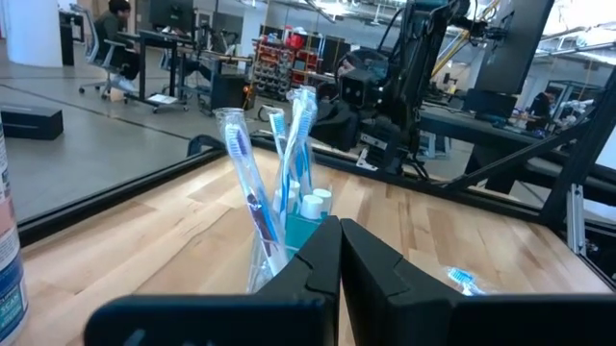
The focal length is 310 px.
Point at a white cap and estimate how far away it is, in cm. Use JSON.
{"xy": [311, 210], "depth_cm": 34.5}
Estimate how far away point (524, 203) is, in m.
0.75
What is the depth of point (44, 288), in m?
0.30
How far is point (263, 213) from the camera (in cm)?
30.1
